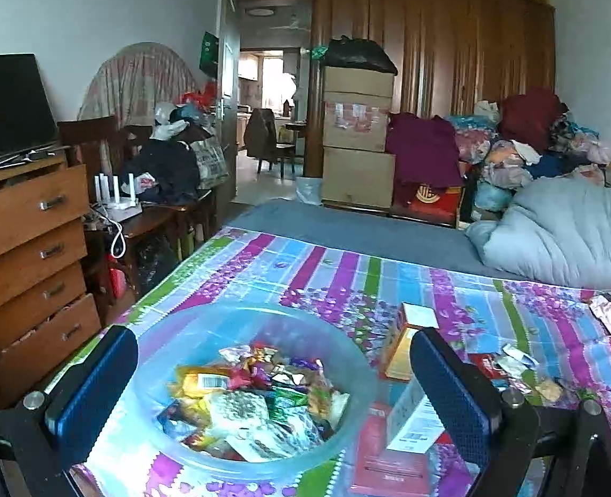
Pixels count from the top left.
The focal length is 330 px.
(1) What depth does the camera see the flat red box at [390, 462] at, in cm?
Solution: 39.1 centimetres
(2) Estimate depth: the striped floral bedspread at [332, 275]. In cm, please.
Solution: 95.8 centimetres
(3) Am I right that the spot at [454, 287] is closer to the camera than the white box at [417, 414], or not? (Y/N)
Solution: N
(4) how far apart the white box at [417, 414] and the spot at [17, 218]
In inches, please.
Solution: 41.8 inches
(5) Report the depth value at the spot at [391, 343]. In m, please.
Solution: 0.596 metres
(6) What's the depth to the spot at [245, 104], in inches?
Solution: 177.3 inches
